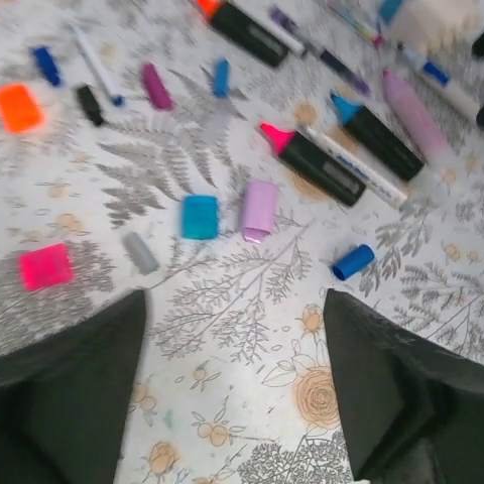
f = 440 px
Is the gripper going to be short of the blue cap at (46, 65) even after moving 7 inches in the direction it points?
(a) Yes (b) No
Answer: (a)
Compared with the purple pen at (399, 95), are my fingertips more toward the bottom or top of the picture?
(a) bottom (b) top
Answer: (a)
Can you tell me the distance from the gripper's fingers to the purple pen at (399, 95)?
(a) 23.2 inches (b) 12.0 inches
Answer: (b)
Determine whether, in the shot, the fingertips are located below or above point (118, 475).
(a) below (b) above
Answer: (b)
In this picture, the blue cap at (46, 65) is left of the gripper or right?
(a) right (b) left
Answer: (b)
